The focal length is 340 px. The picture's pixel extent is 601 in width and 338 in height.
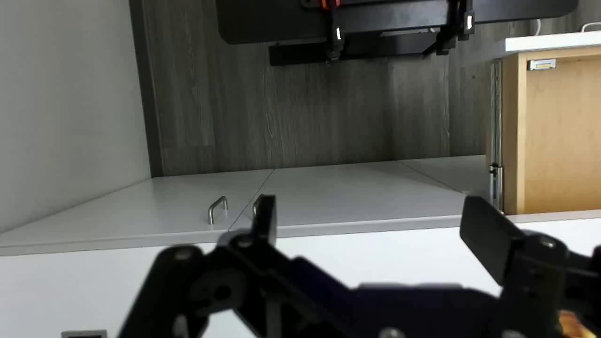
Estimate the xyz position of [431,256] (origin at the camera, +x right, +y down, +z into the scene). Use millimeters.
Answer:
(190, 127, 507)

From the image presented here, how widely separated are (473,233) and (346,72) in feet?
3.643

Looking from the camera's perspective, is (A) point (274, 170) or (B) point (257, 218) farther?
(A) point (274, 170)

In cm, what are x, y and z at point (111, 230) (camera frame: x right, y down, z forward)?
(-31.9, 10.0, 57.6)

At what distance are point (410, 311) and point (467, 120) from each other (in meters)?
1.256

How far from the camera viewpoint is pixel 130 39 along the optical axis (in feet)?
3.831

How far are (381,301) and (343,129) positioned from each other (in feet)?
3.771

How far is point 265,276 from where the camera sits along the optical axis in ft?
0.306

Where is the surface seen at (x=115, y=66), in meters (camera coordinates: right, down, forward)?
(-0.569, -0.317, 1.046)

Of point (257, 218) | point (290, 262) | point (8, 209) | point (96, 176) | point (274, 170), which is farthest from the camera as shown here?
point (274, 170)

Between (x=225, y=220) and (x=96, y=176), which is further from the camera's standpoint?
(x=96, y=176)

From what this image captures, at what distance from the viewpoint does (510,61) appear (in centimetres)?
51.5

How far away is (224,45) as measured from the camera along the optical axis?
1198 mm

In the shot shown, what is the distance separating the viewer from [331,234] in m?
0.508

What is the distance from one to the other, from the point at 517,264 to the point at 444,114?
1203 mm

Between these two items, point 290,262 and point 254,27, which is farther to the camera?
point 254,27

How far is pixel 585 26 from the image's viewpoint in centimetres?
107.0

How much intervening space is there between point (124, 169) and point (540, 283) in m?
1.116

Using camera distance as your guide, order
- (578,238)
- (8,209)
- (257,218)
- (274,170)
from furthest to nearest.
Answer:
(274,170) > (8,209) > (578,238) > (257,218)

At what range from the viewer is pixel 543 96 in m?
0.539

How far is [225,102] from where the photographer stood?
4.008 feet

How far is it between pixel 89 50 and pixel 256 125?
53.0 centimetres

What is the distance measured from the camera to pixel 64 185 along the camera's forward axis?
76.2cm
